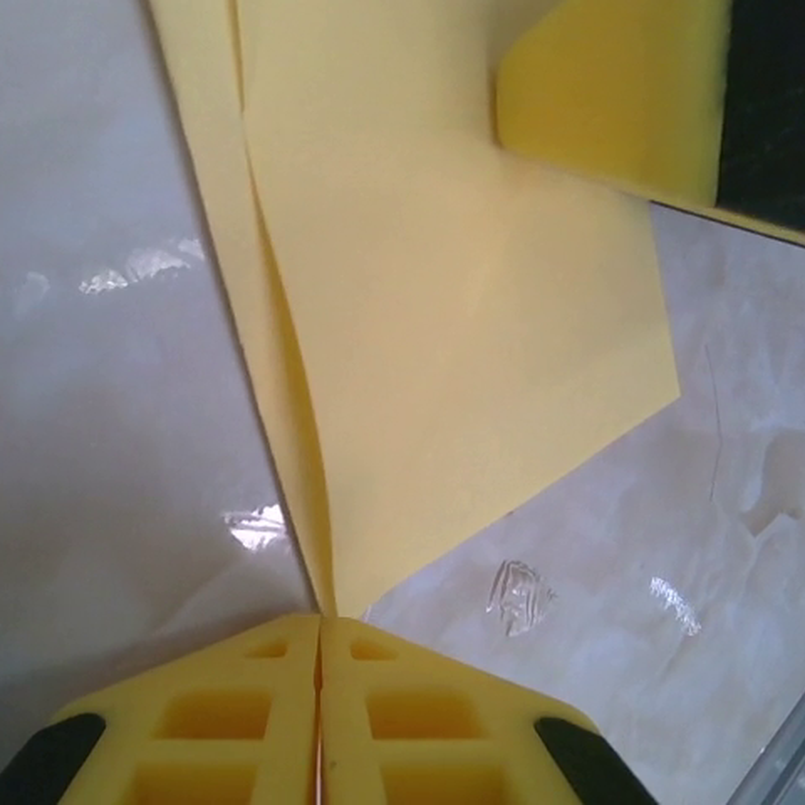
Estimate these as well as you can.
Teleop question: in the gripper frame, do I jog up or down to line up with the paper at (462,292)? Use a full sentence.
For pointing at the paper at (462,292), the required vertical shift in gripper coordinates is up.
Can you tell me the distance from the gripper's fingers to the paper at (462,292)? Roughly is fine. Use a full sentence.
The paper at (462,292) lies roughly 0.06 m from the fingertips.
